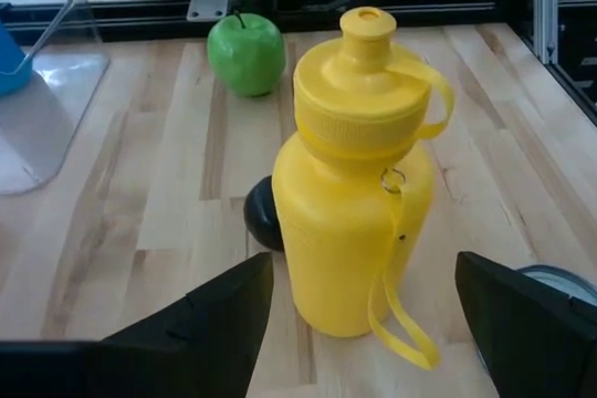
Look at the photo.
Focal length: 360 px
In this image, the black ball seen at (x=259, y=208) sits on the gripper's left.
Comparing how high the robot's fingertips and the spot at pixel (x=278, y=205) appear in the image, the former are lower.
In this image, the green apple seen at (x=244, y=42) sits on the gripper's left.
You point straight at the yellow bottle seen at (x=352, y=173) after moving 4 millimetres to the left and 21 millimetres up.
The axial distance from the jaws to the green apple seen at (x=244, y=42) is 284 millimetres.
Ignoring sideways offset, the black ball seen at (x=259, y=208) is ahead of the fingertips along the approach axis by 138 millimetres.
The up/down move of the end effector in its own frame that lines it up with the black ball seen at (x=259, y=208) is 34 millimetres down.
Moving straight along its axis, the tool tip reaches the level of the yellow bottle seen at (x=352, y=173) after 29 millimetres.
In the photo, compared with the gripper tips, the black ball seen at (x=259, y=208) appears higher.
